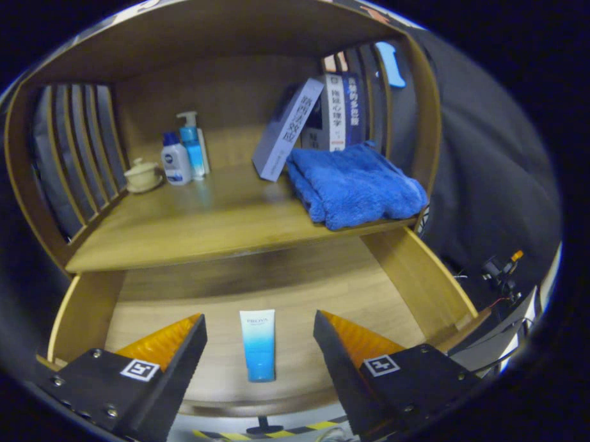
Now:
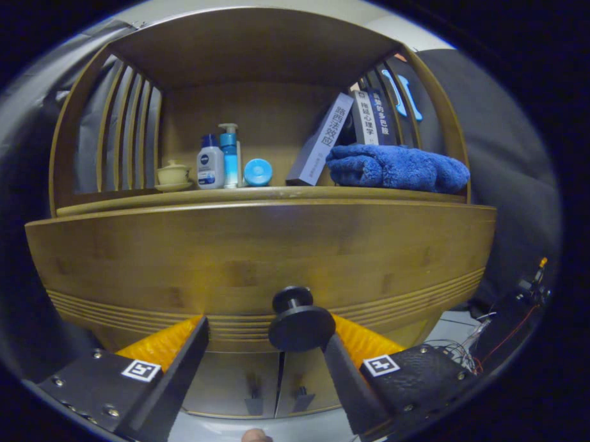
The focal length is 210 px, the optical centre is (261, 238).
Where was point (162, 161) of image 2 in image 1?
[127, 156]
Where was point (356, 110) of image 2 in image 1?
[325, 98]
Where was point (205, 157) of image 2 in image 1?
[168, 157]
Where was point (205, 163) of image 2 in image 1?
[170, 162]
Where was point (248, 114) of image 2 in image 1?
[207, 95]
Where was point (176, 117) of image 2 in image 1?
[131, 108]
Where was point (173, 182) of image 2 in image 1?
[143, 183]
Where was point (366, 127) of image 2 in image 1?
[333, 118]
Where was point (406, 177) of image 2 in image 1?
[348, 222]
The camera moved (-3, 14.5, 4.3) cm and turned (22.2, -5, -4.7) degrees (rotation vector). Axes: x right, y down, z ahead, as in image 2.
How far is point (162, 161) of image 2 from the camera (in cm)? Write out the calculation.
Same point in image 1: (127, 156)
Lens distortion: too large to triangulate
Depth by eye: about 46.8 cm
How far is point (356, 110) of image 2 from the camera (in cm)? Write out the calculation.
Same point in image 1: (325, 98)
Lens distortion: too large to triangulate
Depth by eye: about 31.5 cm
